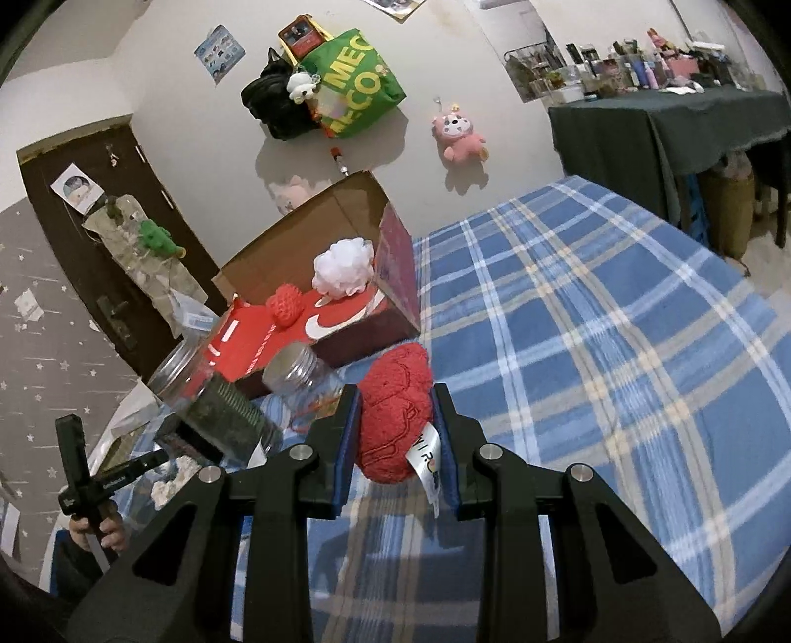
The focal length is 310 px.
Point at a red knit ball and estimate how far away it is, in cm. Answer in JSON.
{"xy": [286, 304], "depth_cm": 43.8}
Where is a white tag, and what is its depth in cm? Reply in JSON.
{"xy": [424, 454], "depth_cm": 9.4}
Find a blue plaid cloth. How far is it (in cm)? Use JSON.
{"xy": [581, 327], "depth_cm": 17.6}
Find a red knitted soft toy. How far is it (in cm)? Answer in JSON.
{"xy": [396, 385], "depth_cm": 11.9}
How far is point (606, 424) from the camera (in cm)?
11.9
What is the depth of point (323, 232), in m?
0.487
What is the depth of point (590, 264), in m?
0.213
